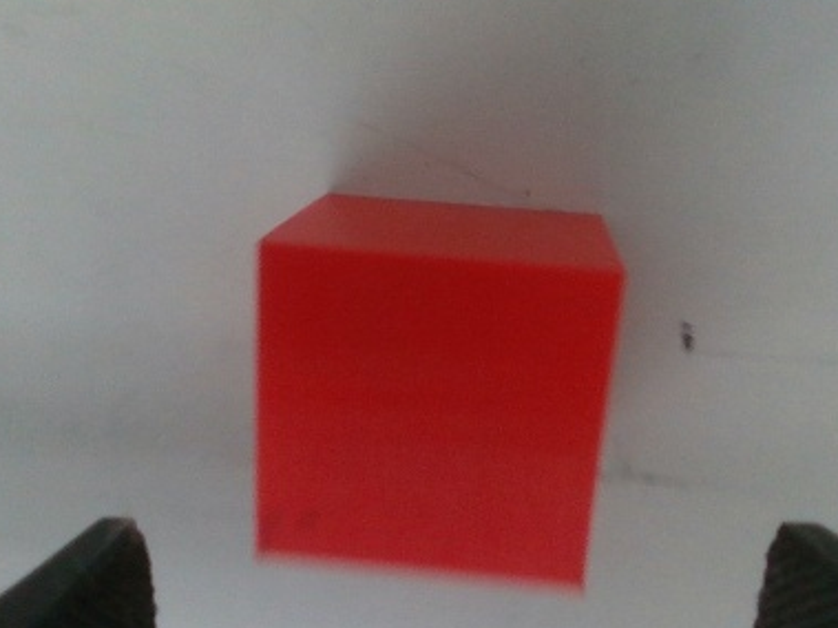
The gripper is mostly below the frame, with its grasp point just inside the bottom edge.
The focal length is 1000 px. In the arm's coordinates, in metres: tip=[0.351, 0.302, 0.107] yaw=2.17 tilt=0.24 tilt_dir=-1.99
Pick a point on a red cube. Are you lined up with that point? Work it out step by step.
Red cube: pixel (434, 392)
Spot straight below the gripper: (458, 538)
Offset right in the picture: about -0.003 m
Offset up in the picture: about 0.022 m
Picture right, in the arm's axes = (cos(yaw), sin(yaw)) = (cos(2.17), sin(2.17)) = (-0.564, 0.826)
Picture up, in the arm's axes = (-sin(yaw), cos(yaw)) = (-0.826, -0.564)
Move = offset right * picture right + offset up * picture up = -0.003 * (-0.564, 0.826) + 0.022 * (-0.826, -0.564) = (-0.016, -0.015) m
New position = tip + move = (0.351, 0.302) + (-0.016, -0.015) = (0.335, 0.287) m
Distance to move = sqrt((-0.016)^2 + (-0.015)^2) = 0.022 m
Lined up (within 0.02 m)? 0.022 >= 0.02, so no
